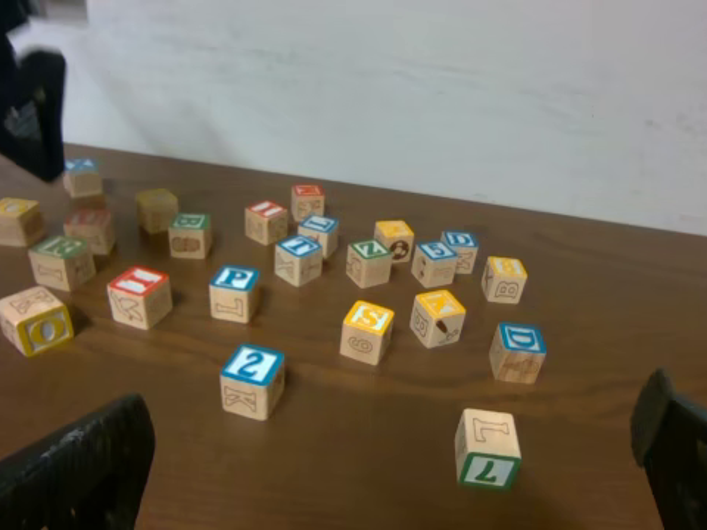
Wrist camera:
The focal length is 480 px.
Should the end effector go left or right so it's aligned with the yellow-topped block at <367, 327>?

left

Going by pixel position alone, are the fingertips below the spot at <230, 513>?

no

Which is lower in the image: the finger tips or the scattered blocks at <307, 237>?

the finger tips

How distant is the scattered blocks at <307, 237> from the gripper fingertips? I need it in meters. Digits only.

0.339

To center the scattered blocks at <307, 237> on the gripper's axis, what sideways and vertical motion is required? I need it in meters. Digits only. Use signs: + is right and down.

-0.074, 0.083

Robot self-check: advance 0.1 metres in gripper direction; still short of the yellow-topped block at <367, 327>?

yes

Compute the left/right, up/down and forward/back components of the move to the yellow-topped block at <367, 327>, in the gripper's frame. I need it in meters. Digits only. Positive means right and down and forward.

-0.016, 0.108, 0.212

